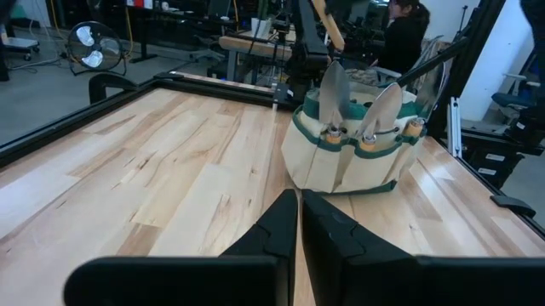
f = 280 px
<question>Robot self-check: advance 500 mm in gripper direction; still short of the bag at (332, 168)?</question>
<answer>No</answer>
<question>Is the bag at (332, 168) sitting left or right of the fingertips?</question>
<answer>right</answer>
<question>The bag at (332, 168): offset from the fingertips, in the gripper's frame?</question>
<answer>Right: 66 mm, down: 86 mm and forward: 243 mm</answer>
